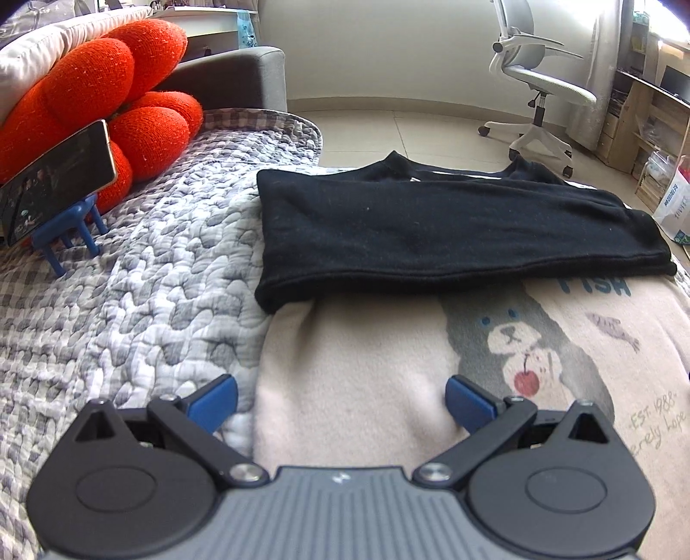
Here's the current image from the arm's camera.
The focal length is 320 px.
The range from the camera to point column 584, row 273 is 190 millimeters.
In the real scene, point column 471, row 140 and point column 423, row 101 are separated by 528 millimeters, point to point.
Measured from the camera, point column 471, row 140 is 1434 millimeters away.
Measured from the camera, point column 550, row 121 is 1621 millimeters away.
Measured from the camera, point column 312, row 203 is 224 millimeters away.
